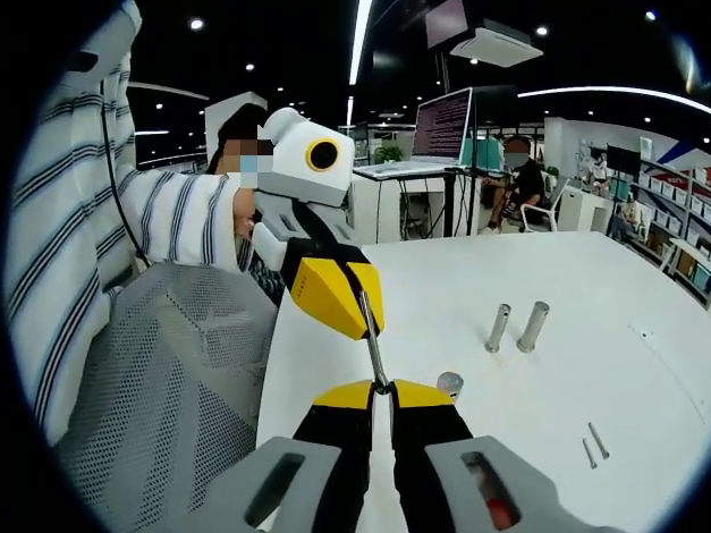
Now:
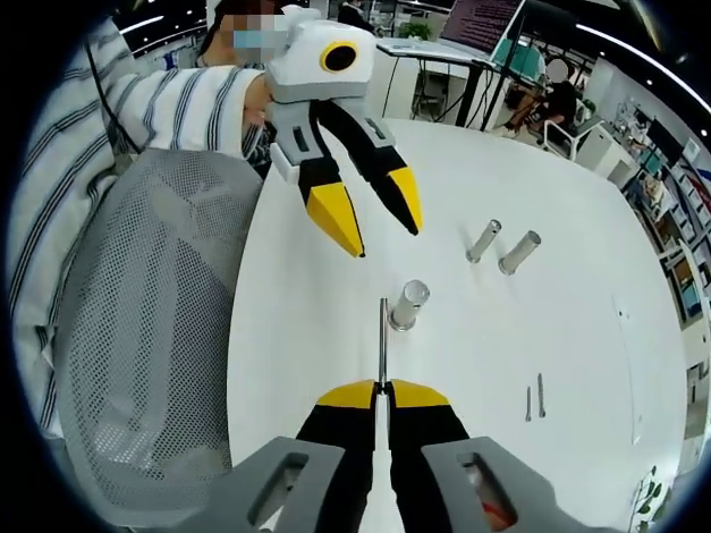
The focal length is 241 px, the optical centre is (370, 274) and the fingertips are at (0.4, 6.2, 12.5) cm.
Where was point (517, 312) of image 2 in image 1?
[548, 379]
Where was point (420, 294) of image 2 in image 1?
[454, 383]
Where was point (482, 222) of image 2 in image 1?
[491, 314]
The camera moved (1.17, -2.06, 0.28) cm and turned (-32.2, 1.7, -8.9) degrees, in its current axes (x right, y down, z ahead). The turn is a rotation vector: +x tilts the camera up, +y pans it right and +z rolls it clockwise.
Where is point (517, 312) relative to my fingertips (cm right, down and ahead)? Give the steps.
Same point in image 1: (548, 379)
Lens distortion: too large to triangulate
Estimated depth ≈ 23.4 cm
Right of the camera ≈ 16.7 cm
Down from the camera ≈ 4.3 cm
Offset = (right, down, depth) - fingertips = (16.7, 4.3, 23.4) - (0.4, 6.2, 12.5) = (16.3, -1.9, 10.9) cm
Between the fingers? no
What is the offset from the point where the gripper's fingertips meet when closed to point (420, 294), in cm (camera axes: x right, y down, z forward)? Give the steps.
Same point in image 1: (454, 383)
Lens distortion: too large to triangulate
Estimated depth ≈ 16.7 cm
Right of the camera = (x - centre x) · depth / focal length = (420 - 370) · 16.7 / 241 = 3.5 cm
Down from the camera = (y - centre y) · depth / focal length = (294 - 274) · 16.7 / 241 = 1.4 cm
Offset = (right, down, depth) - fingertips = (3.5, 1.4, 16.7) - (0.4, 6.2, 12.5) = (3.1, -4.8, 4.2) cm
Between the fingers? no
